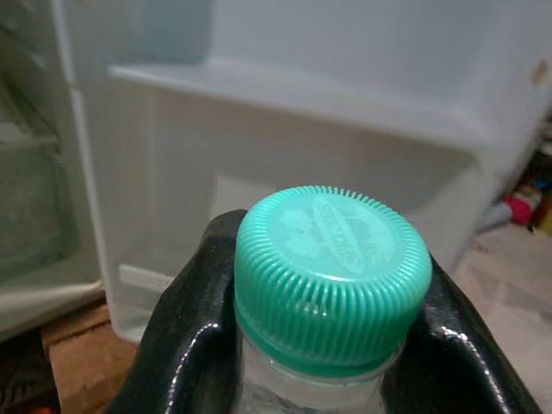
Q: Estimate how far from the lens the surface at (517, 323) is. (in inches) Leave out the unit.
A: 38.0
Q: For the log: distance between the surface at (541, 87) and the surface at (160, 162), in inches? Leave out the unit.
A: 12.8
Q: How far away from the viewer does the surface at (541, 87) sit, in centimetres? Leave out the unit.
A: 22.2
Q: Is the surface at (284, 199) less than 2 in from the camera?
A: Nope
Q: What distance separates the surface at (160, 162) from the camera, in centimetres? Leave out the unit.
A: 35.9
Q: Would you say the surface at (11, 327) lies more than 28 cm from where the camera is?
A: Yep
